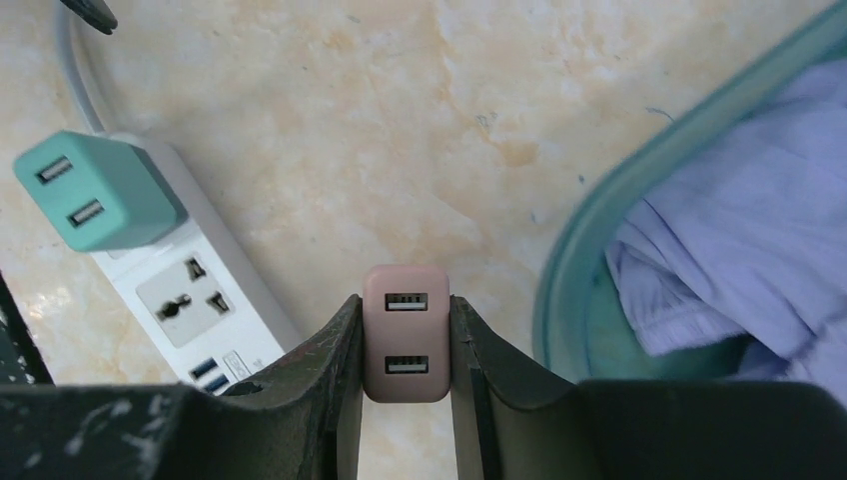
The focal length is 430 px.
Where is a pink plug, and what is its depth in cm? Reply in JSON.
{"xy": [406, 333], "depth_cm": 12.3}
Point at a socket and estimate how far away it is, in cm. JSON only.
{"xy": [190, 290], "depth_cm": 19.9}
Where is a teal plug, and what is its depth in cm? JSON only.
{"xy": [95, 192], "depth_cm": 15.0}
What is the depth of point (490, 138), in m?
0.23
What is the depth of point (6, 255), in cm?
22.2
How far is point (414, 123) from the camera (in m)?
0.23
